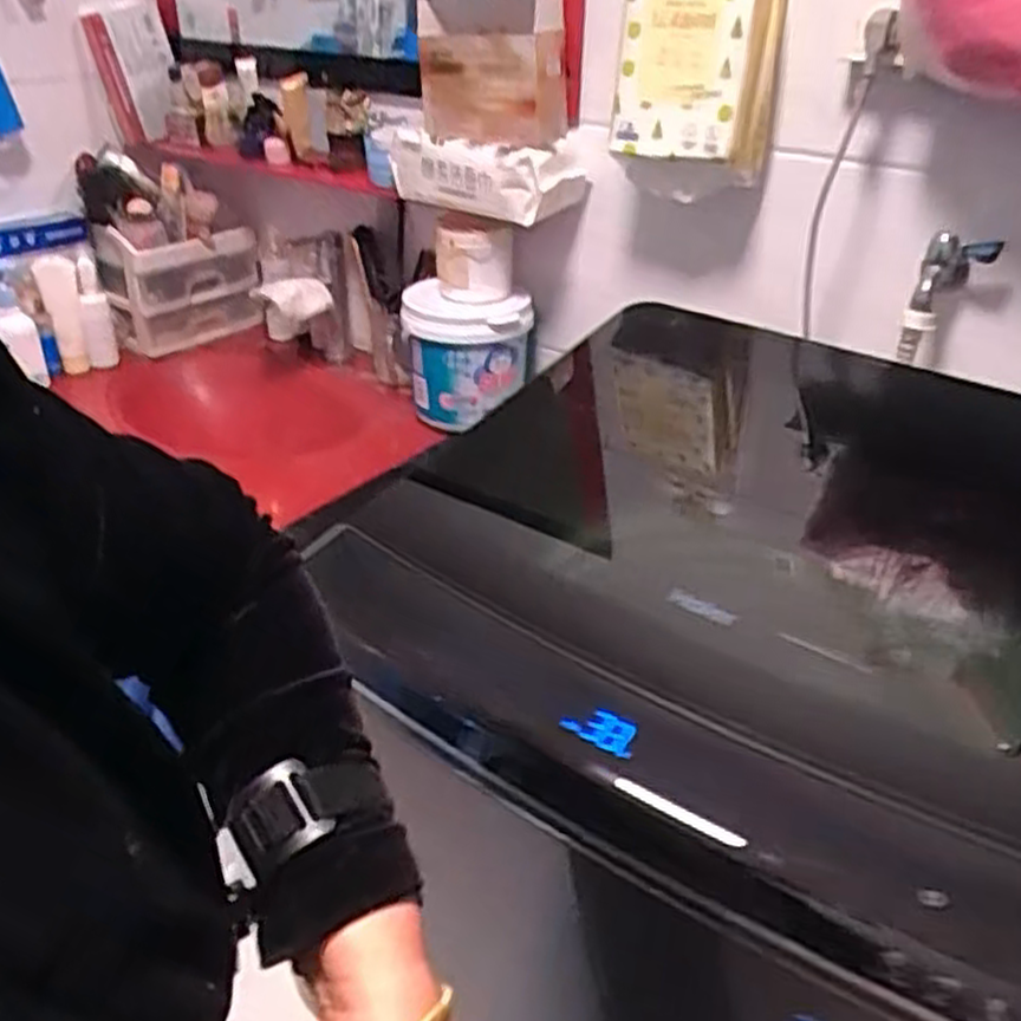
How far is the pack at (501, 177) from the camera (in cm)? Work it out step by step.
Edge pixels: (391, 170), (588, 186)
Real size ~ 25.9 cm
Apparent size = sqrt((588 - 391)**2 + (186 - 170)**2) = 198 px
Focal length ~ 930 px
Depth = focal length * real size / apparent size = 930 * 25.9 / 198 = 121.7 cm
